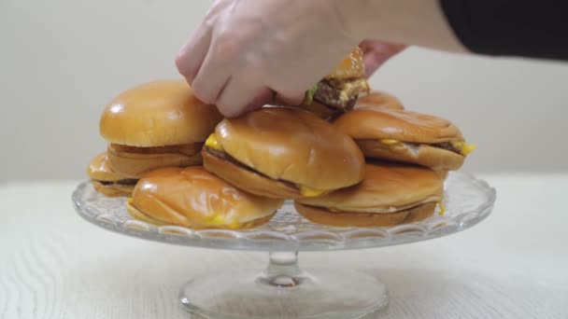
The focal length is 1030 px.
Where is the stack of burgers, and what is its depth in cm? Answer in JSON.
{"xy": [276, 156], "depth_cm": 69.2}
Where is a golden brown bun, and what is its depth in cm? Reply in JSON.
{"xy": [199, 200], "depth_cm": 69.8}
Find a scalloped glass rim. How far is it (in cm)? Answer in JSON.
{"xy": [296, 228], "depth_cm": 70.7}
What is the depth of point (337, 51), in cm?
63.5
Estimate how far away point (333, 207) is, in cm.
71.6
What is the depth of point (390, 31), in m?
0.604
